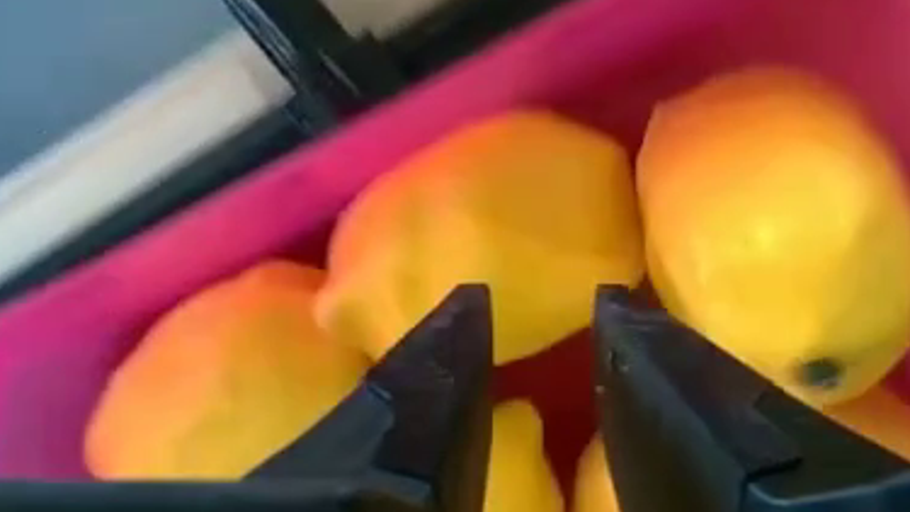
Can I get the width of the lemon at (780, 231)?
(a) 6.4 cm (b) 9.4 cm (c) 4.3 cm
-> c
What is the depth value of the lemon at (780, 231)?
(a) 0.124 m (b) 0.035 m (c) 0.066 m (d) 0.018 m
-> a
